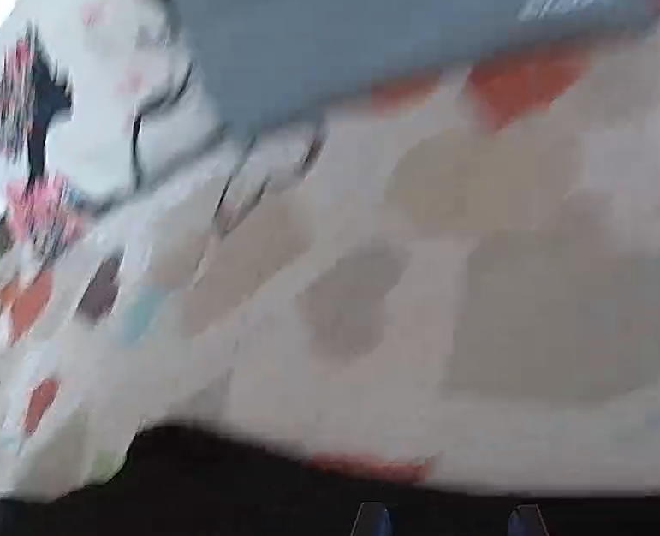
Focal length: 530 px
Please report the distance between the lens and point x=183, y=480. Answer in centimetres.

23.2cm

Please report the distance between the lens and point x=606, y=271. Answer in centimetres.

20.5cm

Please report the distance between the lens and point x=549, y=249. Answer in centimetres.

22.7cm

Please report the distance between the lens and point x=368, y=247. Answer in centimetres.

28.7cm

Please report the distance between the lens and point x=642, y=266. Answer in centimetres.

19.7cm

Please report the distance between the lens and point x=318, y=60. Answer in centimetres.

41.3cm

